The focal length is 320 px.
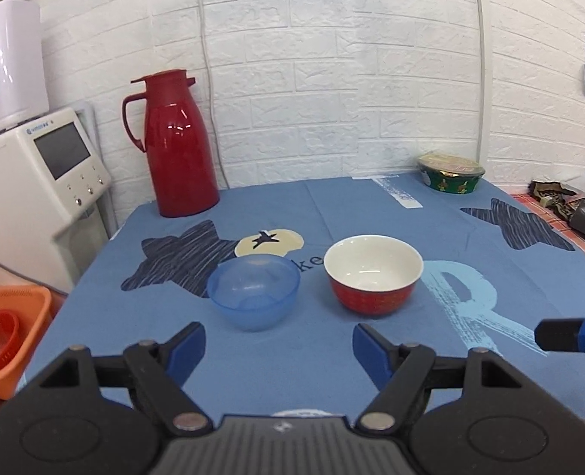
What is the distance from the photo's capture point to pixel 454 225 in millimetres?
502

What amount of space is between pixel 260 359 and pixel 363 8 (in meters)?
0.704

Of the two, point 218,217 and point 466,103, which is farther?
point 466,103

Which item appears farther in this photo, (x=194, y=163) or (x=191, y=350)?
(x=194, y=163)

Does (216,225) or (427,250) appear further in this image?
(216,225)

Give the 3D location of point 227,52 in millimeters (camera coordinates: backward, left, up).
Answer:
(-589, 135, 394)

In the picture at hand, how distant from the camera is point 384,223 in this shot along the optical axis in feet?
1.715

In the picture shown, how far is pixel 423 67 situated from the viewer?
0.632 metres

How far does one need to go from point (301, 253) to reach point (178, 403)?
401mm

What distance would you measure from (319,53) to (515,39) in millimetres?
569

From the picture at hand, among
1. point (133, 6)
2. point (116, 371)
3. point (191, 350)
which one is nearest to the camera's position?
point (116, 371)

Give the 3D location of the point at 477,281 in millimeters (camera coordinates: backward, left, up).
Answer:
(-366, -243, -56)

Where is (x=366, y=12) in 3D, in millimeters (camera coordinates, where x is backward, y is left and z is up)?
(-565, -164, 498)

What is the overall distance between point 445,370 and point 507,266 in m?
0.396

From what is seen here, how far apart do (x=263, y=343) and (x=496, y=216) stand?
0.494m

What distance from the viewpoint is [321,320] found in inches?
13.26

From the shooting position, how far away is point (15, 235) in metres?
0.470

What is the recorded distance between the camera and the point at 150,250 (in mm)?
496

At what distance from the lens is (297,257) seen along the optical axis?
45.0 centimetres

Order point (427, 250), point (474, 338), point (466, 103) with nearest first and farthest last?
point (474, 338) → point (427, 250) → point (466, 103)

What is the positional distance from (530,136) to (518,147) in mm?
65

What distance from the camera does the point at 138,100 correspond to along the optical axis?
58.2cm

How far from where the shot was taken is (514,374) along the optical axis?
0.069 metres
